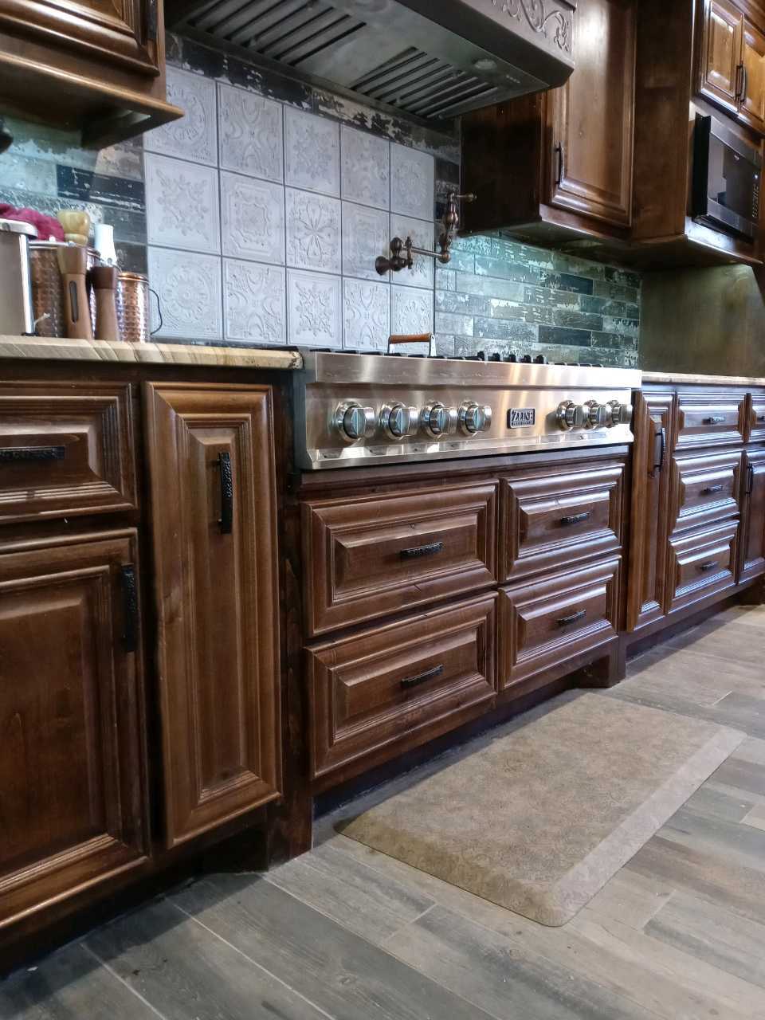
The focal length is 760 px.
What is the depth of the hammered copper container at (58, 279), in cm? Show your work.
Endpoints: (62, 242), (62, 337)
True span ≈ 13.4 cm
Span in the image = 337 − 242 = 95 px
Depth = focal length × true span / span in the image = 760 × 13.4 / 95 = 107.2 cm
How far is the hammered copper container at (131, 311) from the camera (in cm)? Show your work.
Endpoints: (132, 272), (134, 342)
True span ≈ 11.0 cm
Span in the image = √((134 − 132)² + (342 − 272)²) = 70 px
Depth = focal length × true span / span in the image = 760 × 11.0 / 70 = 119.4 cm
